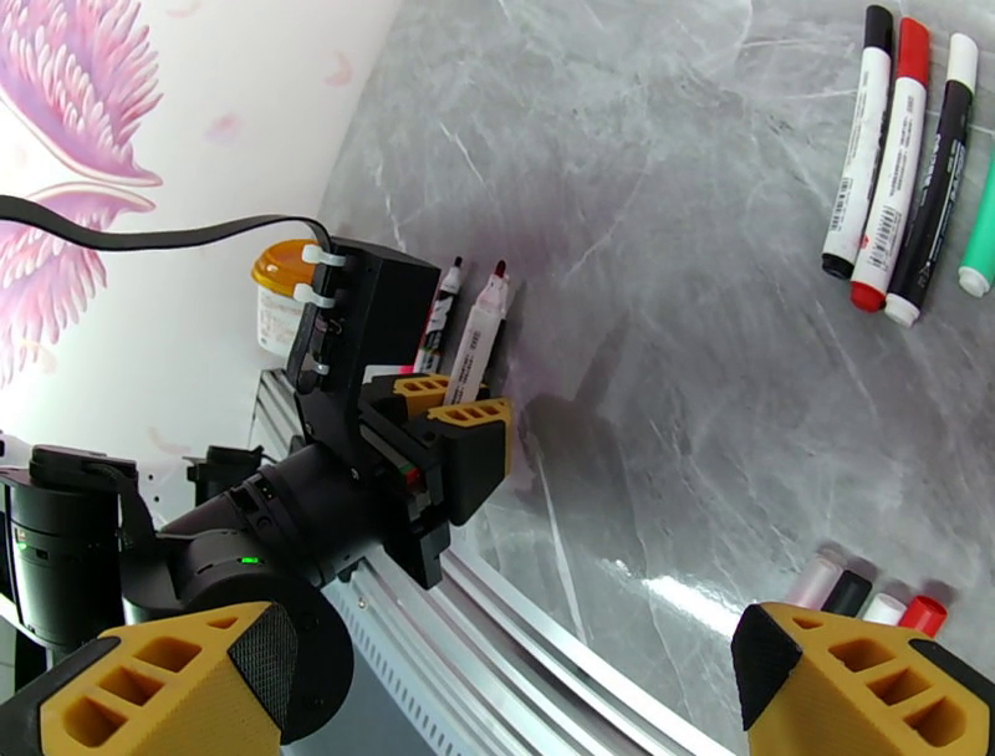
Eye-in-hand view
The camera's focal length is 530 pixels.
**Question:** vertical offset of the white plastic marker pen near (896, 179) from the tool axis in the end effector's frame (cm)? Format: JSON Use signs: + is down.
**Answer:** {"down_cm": -8.6}

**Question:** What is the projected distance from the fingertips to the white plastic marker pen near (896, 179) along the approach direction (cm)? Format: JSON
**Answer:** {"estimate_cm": 10.8}

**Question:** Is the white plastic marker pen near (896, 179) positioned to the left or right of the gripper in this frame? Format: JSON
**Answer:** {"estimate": "right"}

